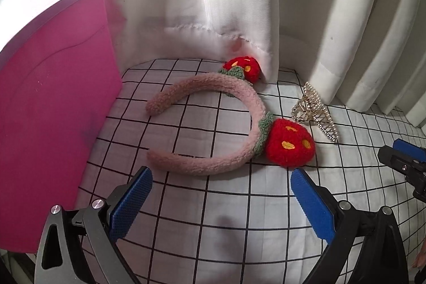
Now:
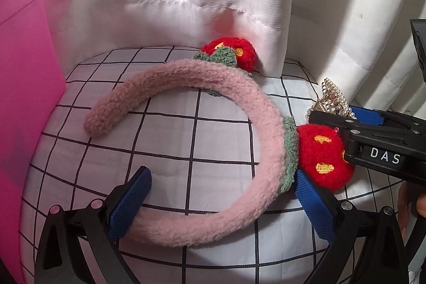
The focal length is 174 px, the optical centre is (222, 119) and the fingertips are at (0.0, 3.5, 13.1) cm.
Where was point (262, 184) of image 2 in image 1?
[245, 144]
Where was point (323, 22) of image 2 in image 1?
[309, 41]
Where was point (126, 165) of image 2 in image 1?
[175, 134]
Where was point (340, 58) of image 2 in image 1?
[320, 68]
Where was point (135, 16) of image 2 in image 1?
[173, 36]
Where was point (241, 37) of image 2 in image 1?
[250, 56]
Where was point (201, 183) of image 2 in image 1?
[220, 144]
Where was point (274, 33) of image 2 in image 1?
[269, 55]
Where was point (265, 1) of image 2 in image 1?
[261, 36]
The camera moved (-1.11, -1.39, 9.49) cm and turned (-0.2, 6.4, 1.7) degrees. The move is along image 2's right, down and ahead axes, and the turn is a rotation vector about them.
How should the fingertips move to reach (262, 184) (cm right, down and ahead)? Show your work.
In image 1: (245, 144)
Lens distortion: too large to triangulate
Estimated depth ~ 8.7 cm
Right of the camera ~ 2.1 cm
Down from the camera ~ 3.5 cm
Offset = (right, down, depth) - fingertips = (2.1, 3.5, 8.7) - (0.0, 3.5, 13.1) = (2.1, 0.0, -4.4) cm
Between the fingers? maybe
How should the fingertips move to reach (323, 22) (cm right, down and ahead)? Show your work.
In image 1: (309, 41)
Lens distortion: too large to triangulate
Estimated depth ~ 16.5 cm
Right of the camera ~ 12.7 cm
Down from the camera ~ -12.2 cm
Offset = (right, down, depth) - fingertips = (12.7, -12.2, 16.5) - (0.0, 3.5, 13.1) = (12.7, -15.7, 3.4) cm
Between the fingers? no
